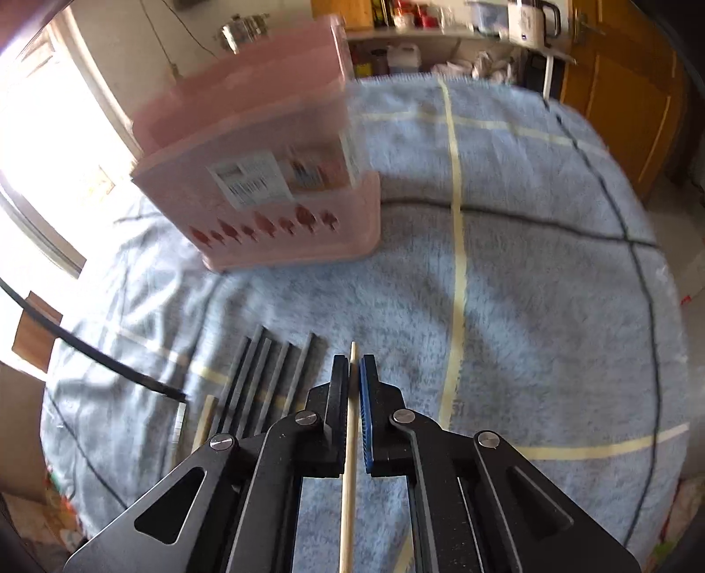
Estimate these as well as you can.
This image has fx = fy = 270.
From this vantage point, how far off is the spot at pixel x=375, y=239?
177 millimetres

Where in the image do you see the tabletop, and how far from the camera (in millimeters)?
x=528, y=309, 132 millimetres

